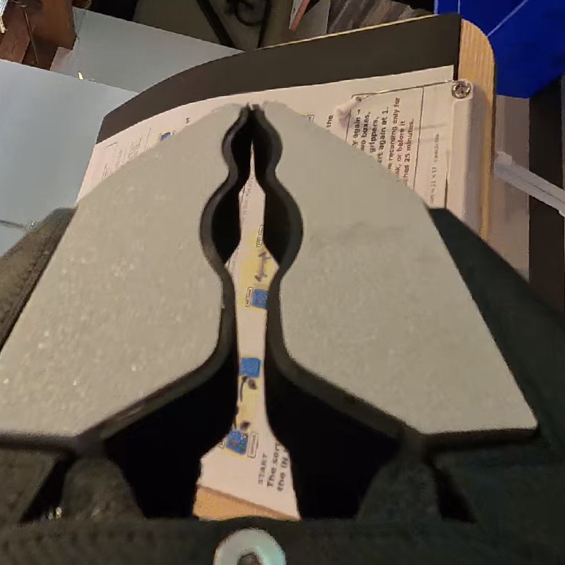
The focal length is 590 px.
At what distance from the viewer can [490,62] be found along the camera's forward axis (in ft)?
1.190

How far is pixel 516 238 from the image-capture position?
0.587m

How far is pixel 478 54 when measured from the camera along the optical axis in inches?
14.46

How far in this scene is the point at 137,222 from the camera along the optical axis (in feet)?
0.297

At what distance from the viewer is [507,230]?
60.1 centimetres

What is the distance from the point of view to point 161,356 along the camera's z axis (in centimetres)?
7.4

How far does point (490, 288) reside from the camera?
0.275ft

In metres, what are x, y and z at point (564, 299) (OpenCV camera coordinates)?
(0.231, 0.006, 0.512)

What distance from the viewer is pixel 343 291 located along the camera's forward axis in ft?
0.269

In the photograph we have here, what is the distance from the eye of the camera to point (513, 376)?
0.074 meters
